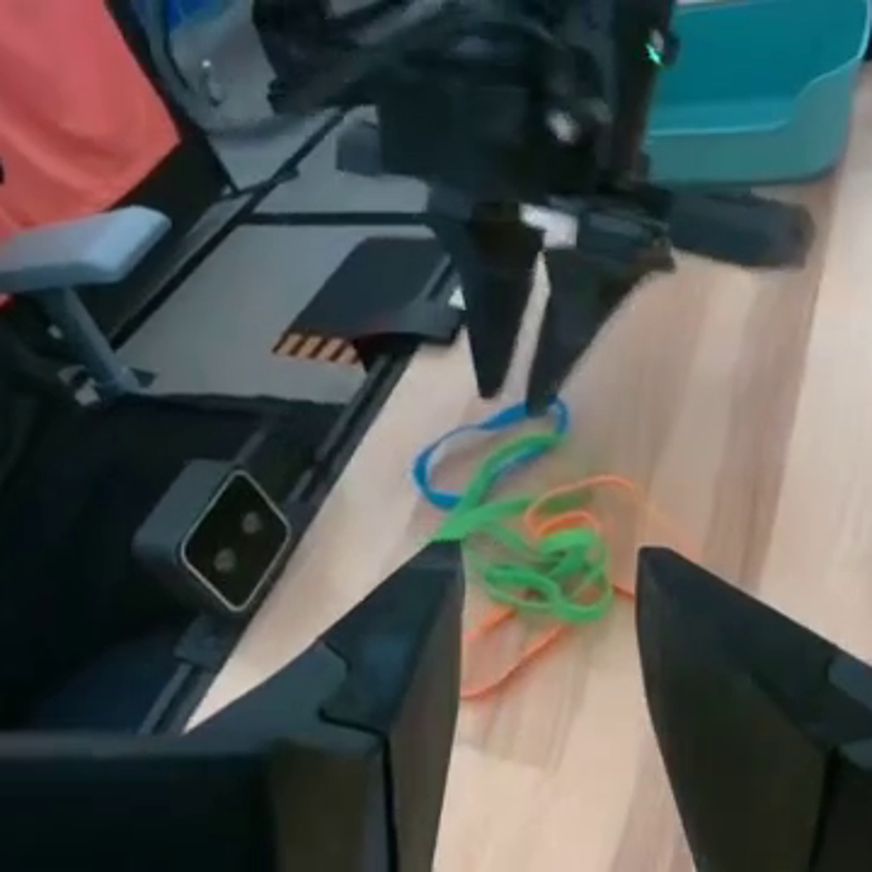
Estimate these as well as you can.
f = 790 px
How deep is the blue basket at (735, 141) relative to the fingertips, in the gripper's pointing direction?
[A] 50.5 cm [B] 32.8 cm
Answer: B
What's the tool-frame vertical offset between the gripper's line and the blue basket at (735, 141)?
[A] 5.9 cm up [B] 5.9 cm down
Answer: A
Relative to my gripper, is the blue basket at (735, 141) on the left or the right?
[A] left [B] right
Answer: B
